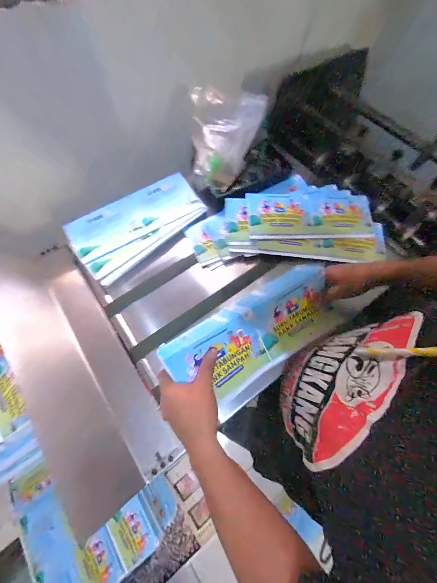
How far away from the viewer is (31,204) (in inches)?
27.62

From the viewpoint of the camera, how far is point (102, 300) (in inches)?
21.83

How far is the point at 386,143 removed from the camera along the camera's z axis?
23.72 inches

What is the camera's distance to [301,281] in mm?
426

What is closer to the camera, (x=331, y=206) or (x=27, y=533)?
(x=331, y=206)

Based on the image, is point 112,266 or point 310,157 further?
point 310,157

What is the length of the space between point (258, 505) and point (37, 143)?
3.019 ft

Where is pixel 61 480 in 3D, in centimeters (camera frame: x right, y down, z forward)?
(-26.2, 31.7, 40.3)

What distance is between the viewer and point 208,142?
22.65 inches

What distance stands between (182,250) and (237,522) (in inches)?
19.15

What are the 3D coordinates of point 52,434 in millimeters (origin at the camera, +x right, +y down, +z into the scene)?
(-297, 255, 429)

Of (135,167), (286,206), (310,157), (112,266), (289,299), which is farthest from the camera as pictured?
(135,167)

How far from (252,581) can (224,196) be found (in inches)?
24.97

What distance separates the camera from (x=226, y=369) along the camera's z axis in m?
0.387

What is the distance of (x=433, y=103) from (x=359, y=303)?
462 mm

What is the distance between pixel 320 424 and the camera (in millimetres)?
279

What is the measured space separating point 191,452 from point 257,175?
623mm

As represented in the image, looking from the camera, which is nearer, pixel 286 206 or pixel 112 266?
pixel 112 266

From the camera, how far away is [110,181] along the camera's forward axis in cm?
75.5

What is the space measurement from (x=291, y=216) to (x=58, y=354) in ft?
1.927

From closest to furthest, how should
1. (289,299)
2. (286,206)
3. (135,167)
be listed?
(289,299) → (286,206) → (135,167)

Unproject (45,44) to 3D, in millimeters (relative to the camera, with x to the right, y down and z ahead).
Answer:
(-375, -533, 519)

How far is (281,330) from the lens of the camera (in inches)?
16.55
